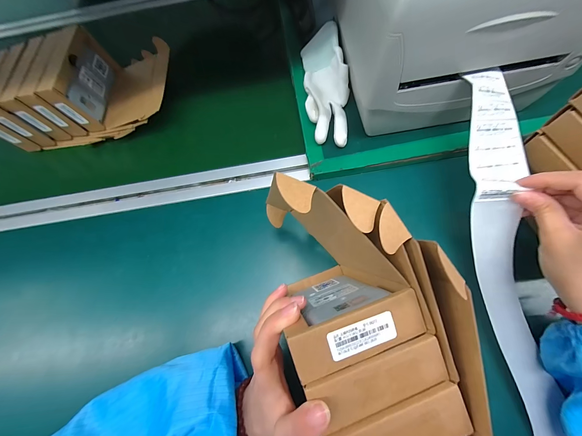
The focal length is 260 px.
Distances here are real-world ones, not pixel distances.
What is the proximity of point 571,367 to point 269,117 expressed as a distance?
26.11 inches

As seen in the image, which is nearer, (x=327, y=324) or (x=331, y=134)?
(x=327, y=324)

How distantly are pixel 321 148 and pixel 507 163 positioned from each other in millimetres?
191

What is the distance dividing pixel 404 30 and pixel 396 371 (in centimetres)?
24.6

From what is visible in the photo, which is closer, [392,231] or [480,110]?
[392,231]

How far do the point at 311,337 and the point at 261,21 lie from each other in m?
0.680

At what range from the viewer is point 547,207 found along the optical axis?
0.209 metres

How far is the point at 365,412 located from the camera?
0.137 meters

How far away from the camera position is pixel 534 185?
0.694ft

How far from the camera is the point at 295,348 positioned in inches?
5.51

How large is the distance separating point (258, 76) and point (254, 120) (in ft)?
0.342

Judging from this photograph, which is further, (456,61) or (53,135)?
(53,135)

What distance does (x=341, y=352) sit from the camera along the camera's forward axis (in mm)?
142

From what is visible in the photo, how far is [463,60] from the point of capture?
24.2 cm

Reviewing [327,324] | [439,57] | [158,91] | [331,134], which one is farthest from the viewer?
[158,91]

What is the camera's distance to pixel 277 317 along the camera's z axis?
16.3 cm

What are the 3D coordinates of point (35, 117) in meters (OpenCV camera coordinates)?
(-0.338, -0.133, 0.339)

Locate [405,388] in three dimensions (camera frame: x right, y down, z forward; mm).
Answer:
(63, 93, 140)

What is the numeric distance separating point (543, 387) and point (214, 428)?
0.286 m

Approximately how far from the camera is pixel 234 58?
0.583 metres

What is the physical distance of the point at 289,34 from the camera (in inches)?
15.96

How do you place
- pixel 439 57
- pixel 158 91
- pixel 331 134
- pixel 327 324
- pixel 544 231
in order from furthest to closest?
pixel 158 91 → pixel 331 134 → pixel 439 57 → pixel 544 231 → pixel 327 324

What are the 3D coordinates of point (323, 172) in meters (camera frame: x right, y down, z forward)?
(0.041, -0.057, 0.321)
